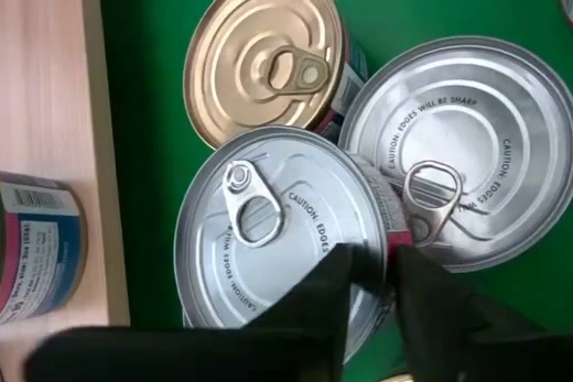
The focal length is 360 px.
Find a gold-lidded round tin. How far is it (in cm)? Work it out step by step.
Position in the image: (265, 66)
Edge pixels: (184, 73), (366, 73)
Size in the image = 366 - 184 = 182 px
Real size ≈ 8.8 cm
Distance = focal length × real size / size in the image = 360 × 8.8 / 182 = 17.4 cm
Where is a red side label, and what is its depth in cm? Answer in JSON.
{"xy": [399, 239], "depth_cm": 10.7}
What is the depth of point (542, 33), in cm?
14.9
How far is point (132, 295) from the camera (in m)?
0.241
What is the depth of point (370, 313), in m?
0.100
